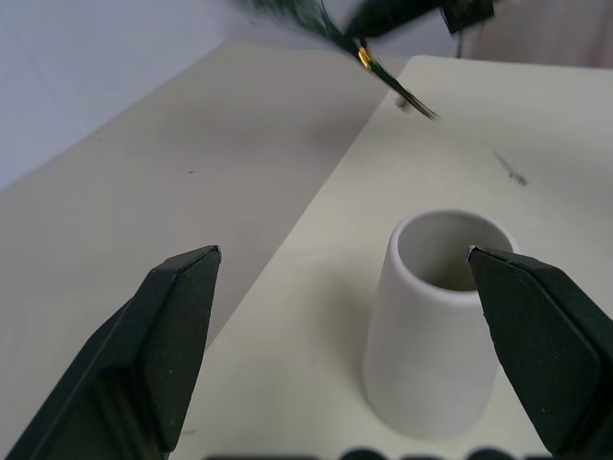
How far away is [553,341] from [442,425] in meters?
0.189

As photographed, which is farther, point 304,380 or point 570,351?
point 304,380

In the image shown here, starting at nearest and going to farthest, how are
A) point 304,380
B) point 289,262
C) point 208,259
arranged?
1. point 208,259
2. point 304,380
3. point 289,262

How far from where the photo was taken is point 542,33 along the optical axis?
85.8 cm

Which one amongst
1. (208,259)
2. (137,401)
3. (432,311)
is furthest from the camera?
(432,311)

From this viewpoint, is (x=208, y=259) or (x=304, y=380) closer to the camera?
(x=208, y=259)

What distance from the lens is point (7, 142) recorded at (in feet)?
1.578

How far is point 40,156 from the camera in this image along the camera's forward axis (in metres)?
0.521

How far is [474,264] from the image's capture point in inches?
4.03

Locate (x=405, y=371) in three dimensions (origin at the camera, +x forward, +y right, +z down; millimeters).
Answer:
(197, 52, 73)

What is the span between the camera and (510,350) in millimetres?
85

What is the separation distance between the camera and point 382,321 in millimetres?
193

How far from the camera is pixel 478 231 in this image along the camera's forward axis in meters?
0.183

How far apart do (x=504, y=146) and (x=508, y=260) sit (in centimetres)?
41.8

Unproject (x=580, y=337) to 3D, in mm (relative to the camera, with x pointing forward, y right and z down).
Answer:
(62, 46, 18)

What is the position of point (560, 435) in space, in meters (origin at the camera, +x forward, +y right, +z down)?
(0.068, 0.046, 0.037)

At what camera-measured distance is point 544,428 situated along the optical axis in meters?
0.072

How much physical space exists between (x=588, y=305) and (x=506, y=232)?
11.2 centimetres

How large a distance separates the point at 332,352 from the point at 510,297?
0.718ft

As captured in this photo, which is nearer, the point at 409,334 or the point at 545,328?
the point at 545,328

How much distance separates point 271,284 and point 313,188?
14.0cm

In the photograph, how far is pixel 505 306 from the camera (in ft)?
0.283

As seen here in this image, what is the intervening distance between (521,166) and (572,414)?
412 mm
